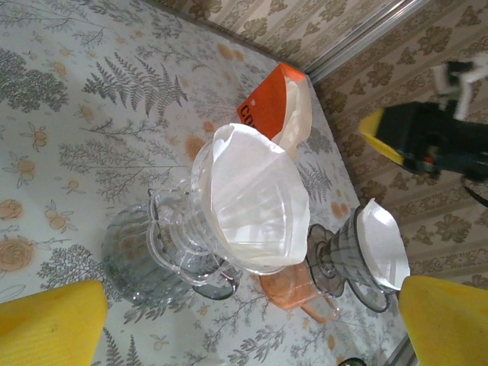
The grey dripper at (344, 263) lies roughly 27.8 cm from the fingertips.
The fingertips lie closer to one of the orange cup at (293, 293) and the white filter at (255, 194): the white filter.
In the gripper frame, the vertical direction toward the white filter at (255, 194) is down.
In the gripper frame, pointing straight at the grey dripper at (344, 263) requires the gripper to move down.
